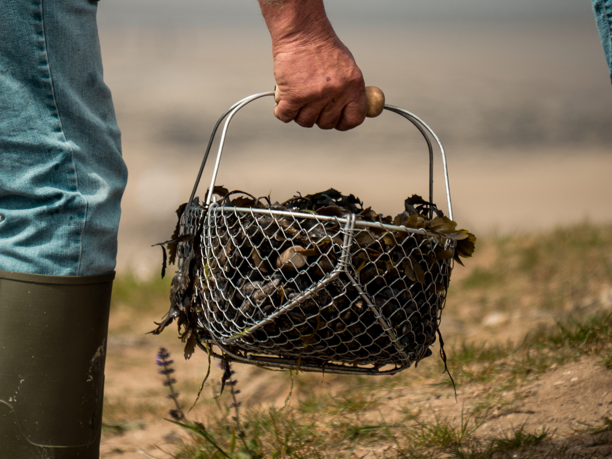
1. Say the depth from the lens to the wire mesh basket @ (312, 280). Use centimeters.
109 centimeters.
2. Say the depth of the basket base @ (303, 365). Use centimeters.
116 centimeters.
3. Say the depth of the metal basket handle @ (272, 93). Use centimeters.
121 centimeters.
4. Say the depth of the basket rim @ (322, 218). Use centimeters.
108 centimeters.
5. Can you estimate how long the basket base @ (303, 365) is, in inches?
9 inches.
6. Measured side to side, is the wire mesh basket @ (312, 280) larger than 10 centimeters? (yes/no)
Yes.
